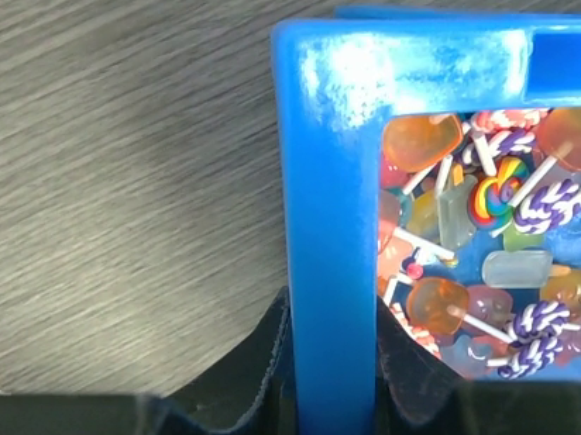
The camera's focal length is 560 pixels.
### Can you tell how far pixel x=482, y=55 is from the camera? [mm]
Roughly 77 millimetres.

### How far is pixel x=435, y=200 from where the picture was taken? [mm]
Somewhere near 187 millimetres.

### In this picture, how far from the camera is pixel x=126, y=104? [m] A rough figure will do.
0.17 metres.

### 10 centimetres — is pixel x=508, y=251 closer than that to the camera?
no

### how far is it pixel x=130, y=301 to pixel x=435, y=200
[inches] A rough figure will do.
Somewhere around 4 inches.

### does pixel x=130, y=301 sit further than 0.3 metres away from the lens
no

